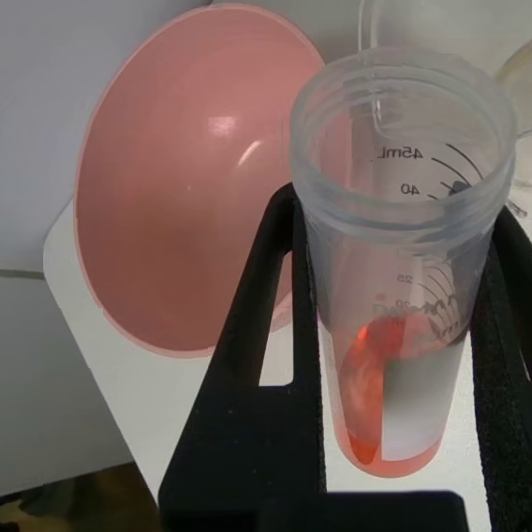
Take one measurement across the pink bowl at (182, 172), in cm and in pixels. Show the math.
Actual size ≈ 14.9 cm
Edges: (112, 322), (254, 6)
Size in the image = √((254 - 112)² + (322 - 6)²) = 346 px
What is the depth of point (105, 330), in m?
0.38
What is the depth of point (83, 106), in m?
0.36
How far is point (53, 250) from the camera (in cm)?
41.2
